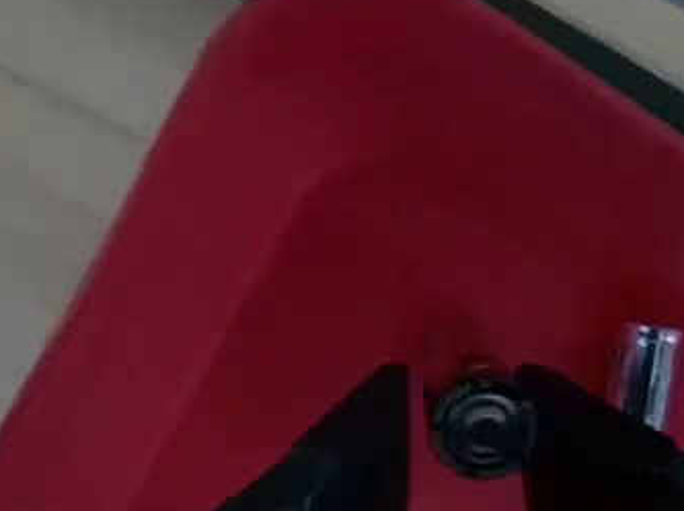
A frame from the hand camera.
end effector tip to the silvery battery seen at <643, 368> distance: 1.8 inches.
